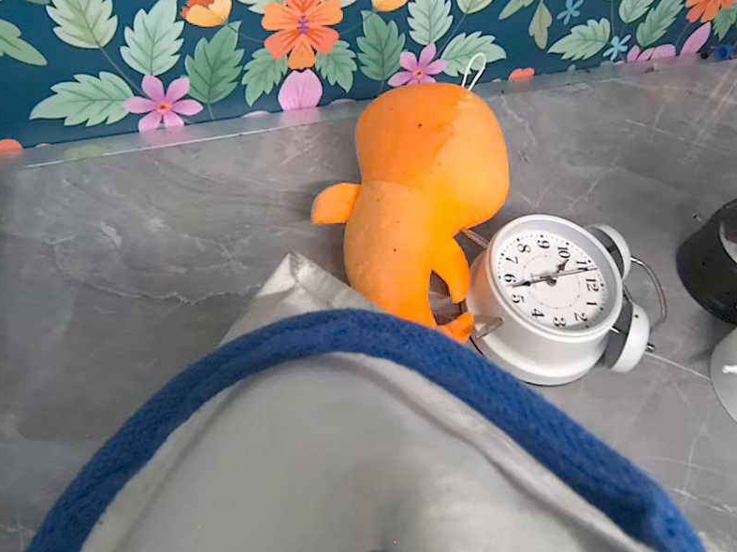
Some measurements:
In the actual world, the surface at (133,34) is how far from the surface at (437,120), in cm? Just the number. 24.3
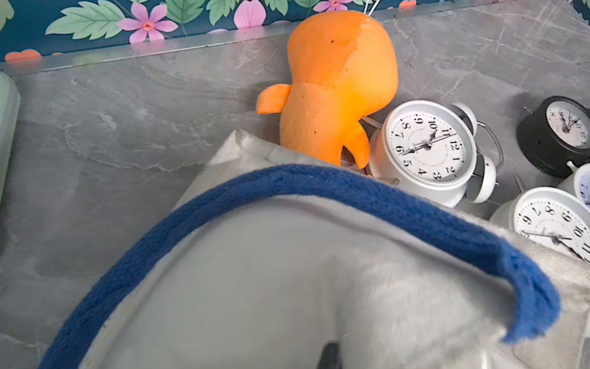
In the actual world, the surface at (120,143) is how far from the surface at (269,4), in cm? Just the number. 23.8
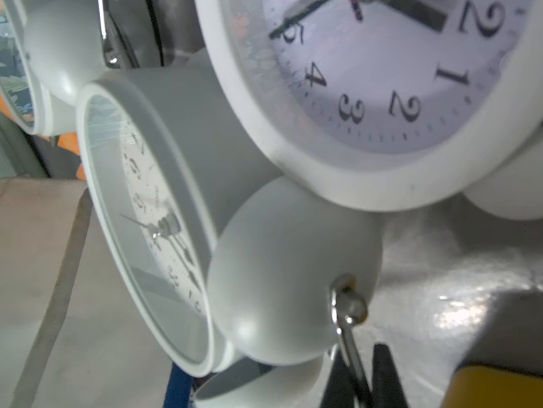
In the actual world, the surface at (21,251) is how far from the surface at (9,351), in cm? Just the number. 6.5
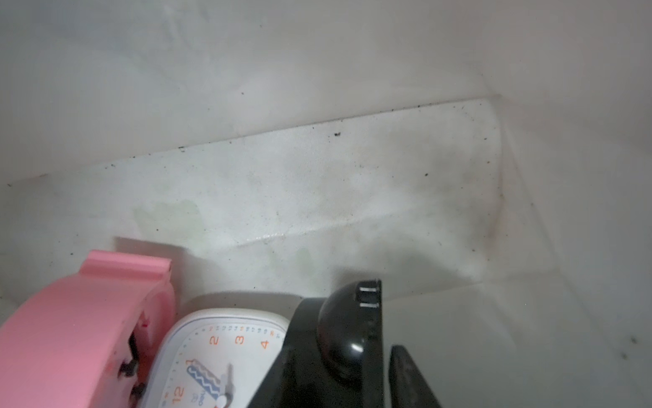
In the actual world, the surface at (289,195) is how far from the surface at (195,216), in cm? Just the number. 5.3
